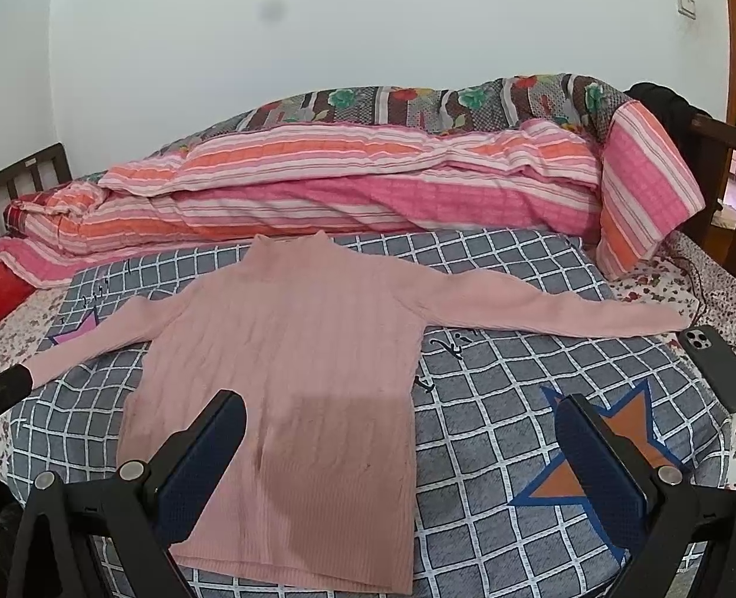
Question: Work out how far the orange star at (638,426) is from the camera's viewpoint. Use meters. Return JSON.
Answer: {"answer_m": 0.272}

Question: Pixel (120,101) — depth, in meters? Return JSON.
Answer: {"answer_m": 0.873}

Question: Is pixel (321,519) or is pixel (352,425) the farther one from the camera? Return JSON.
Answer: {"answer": "pixel (352,425)"}

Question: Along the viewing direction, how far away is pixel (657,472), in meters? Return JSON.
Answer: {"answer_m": 0.055}

